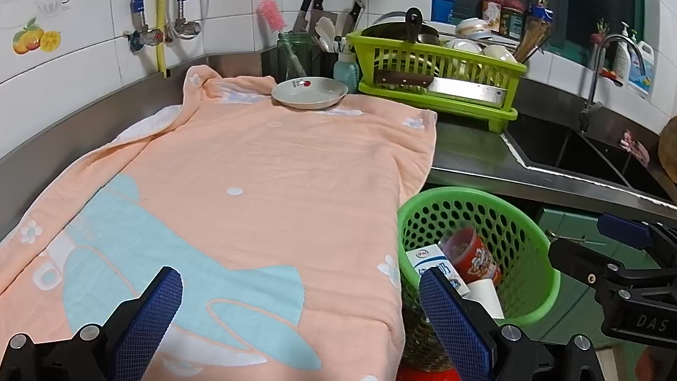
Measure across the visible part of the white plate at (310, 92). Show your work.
Physical size ~ 18.2 cm
Edges: (271, 92), (346, 94)
Size in the image = sqrt((346 - 271)**2 + (94 - 92)**2) = 75 px
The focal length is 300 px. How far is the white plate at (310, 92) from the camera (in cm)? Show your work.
Depth = focal length * physical size / size in the image = 300 * 18.2 / 75 = 72.8 cm
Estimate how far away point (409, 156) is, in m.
0.472
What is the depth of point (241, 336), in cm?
22.2
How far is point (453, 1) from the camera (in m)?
0.711
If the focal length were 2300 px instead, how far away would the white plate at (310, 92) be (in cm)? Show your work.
Depth = focal length * physical size / size in the image = 2300 * 18.2 / 75 = 558.1 cm
